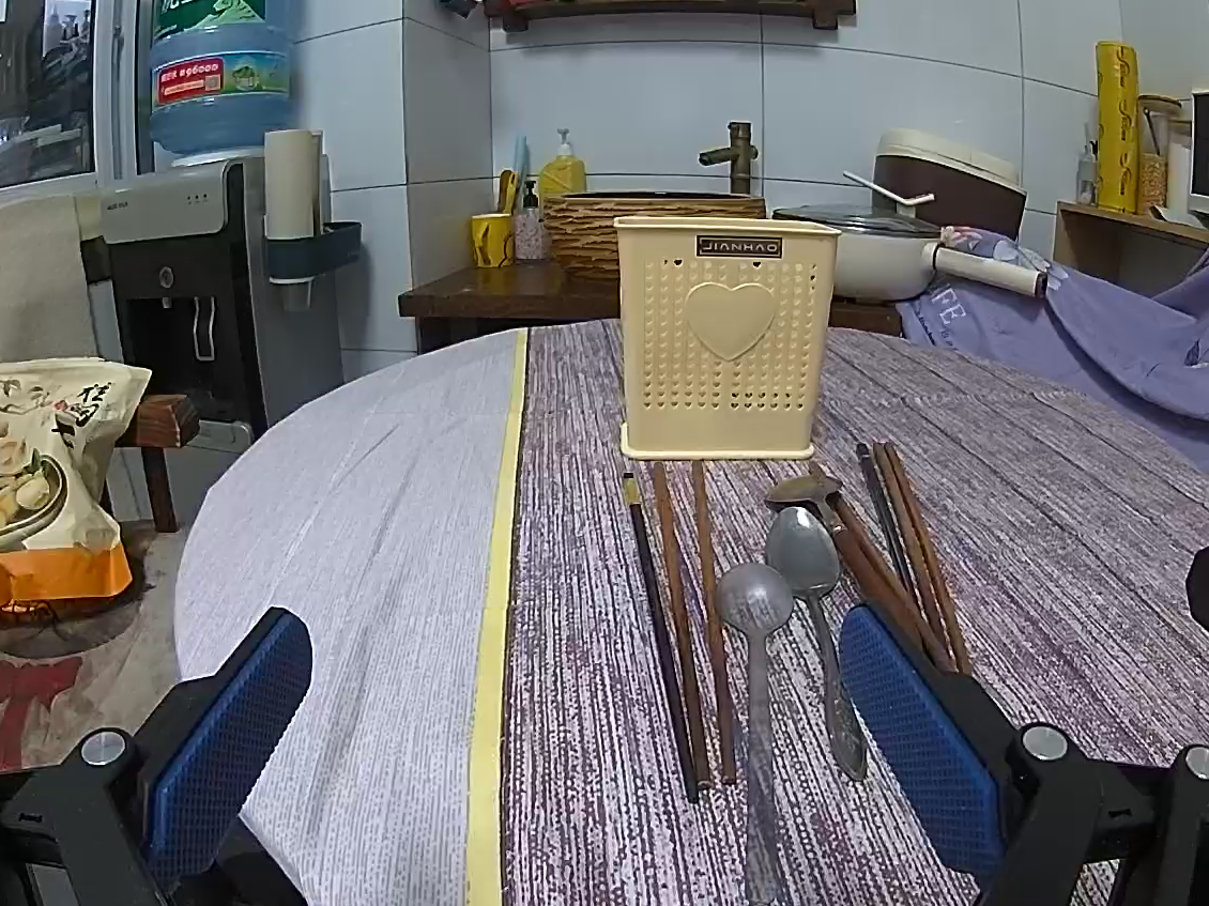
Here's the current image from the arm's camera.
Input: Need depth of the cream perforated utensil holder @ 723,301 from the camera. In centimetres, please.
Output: Around 39.3 cm
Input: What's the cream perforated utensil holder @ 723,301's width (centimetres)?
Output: Around 13.0 cm
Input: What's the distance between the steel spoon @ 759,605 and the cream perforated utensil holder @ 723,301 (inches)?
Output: Around 7.8 in
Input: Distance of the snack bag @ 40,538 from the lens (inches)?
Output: Around 14.9 in
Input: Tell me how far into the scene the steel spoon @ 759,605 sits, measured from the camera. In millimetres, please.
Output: Around 269 mm
